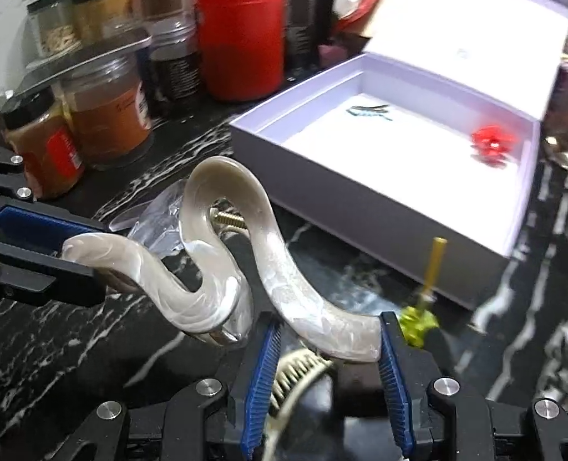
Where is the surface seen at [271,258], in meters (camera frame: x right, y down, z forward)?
(-0.004, 0.009, 0.114)

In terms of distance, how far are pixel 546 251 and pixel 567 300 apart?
5.1 cm

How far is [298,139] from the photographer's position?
33.3 cm

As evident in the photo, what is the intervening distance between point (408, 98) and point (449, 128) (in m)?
0.061

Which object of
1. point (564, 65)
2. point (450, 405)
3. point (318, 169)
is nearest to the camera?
point (450, 405)

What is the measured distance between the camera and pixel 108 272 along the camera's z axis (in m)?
0.113

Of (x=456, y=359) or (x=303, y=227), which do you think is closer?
(x=456, y=359)

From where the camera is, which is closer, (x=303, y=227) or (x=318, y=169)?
(x=318, y=169)

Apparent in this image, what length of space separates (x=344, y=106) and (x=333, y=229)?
19.4 cm

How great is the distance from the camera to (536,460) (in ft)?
0.142

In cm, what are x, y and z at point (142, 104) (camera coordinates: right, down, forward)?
(-14.6, -12.5, 30.8)

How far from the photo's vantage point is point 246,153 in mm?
264

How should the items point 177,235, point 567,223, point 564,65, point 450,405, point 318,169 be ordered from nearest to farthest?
point 450,405, point 177,235, point 318,169, point 567,223, point 564,65

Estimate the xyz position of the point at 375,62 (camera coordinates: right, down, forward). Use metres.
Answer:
(0.104, -0.201, 0.361)

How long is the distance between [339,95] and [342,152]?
0.310ft

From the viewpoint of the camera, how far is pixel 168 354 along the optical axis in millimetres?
197

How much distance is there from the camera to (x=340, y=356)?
99 mm

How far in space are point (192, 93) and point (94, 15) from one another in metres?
0.181

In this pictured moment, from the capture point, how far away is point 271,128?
0.985ft

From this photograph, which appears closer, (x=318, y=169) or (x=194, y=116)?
(x=318, y=169)

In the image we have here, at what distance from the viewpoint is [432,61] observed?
32.6cm

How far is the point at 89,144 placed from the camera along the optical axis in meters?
0.296

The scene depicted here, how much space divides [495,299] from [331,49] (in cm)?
38.6
